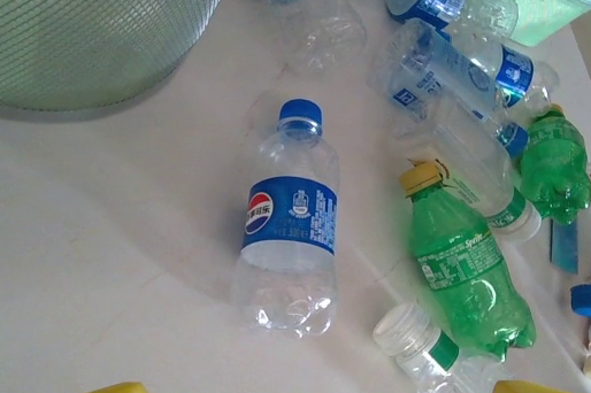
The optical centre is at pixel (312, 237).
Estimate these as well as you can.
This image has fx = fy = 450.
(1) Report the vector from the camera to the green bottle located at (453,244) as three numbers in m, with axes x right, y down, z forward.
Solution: (0.103, 0.005, 0.329)
